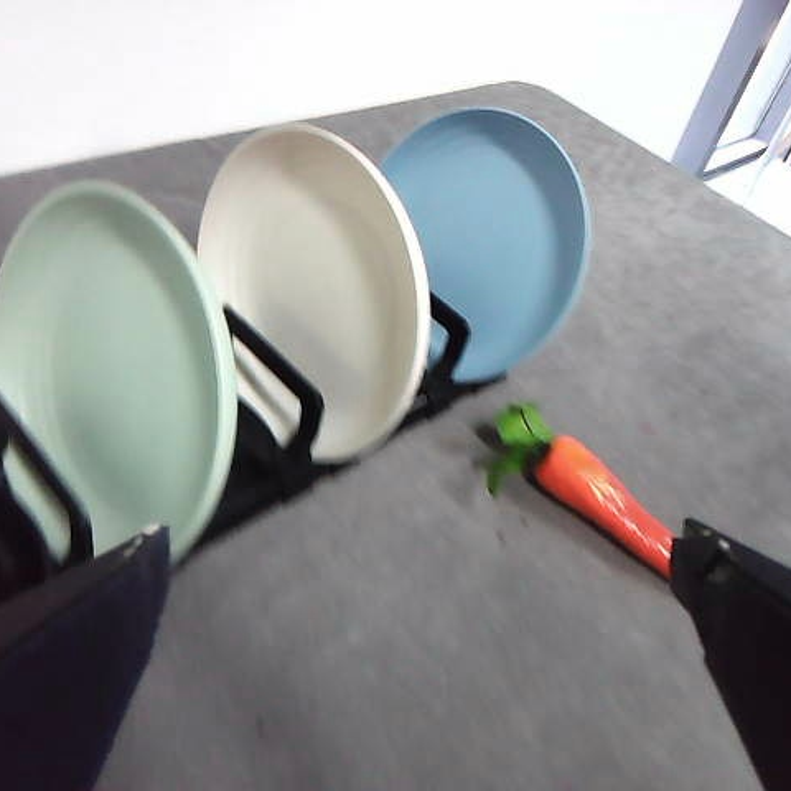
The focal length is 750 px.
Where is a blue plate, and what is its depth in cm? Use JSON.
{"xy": [488, 188], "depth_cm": 57.6}
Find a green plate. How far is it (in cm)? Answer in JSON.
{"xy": [107, 341], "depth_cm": 41.8}
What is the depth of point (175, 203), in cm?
72.1
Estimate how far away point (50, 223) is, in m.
0.413
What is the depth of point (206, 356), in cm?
35.9
